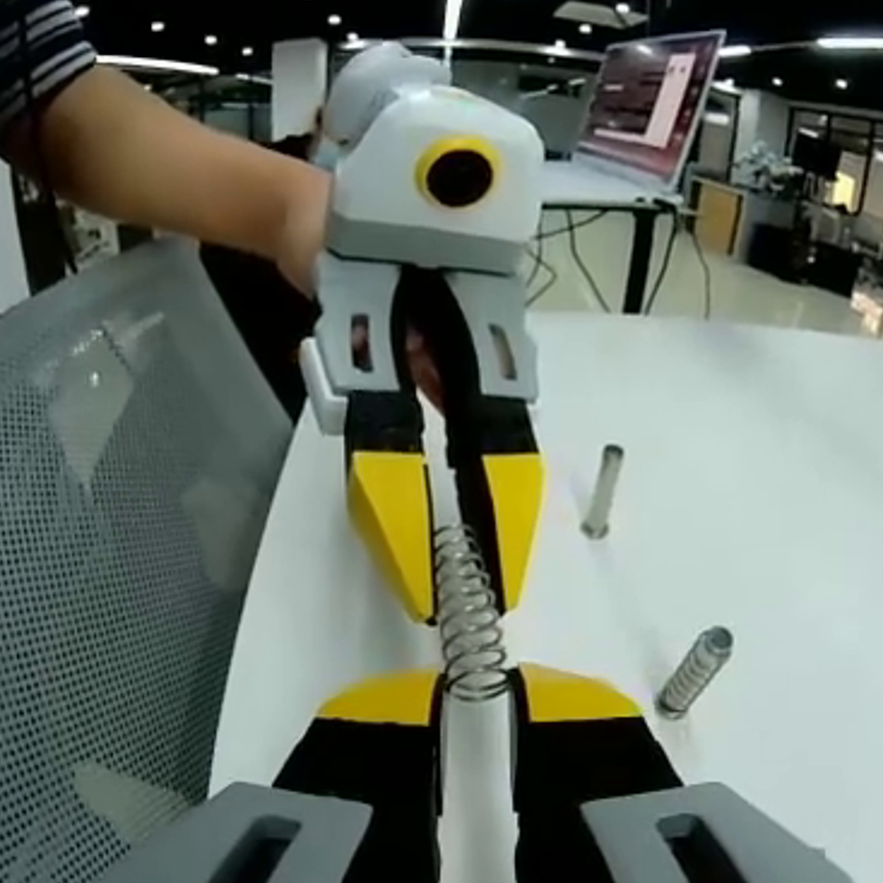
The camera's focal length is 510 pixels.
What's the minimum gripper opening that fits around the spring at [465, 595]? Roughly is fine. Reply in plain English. I'd estimate 17 mm.
